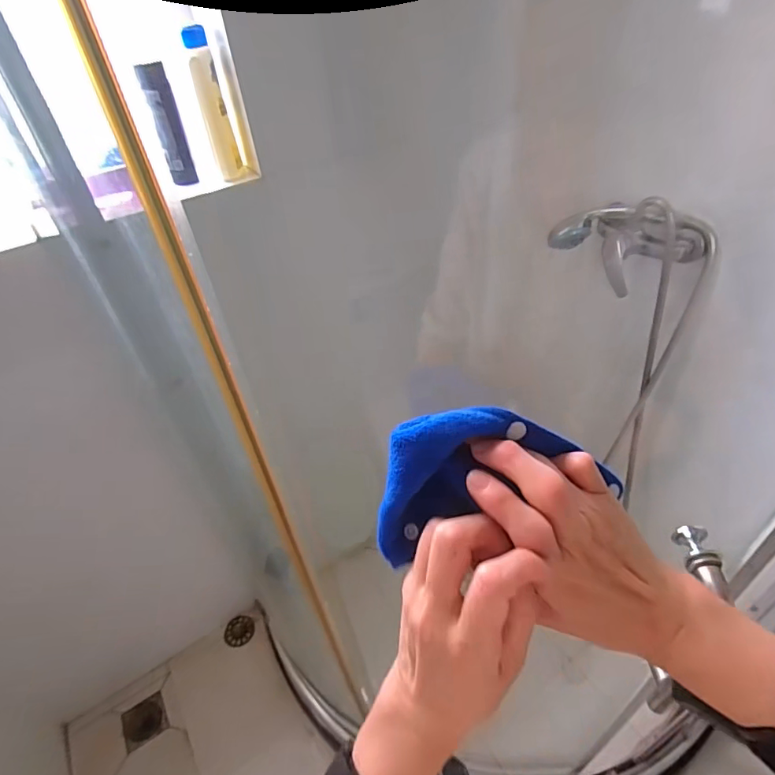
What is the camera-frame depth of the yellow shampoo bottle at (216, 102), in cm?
74.9
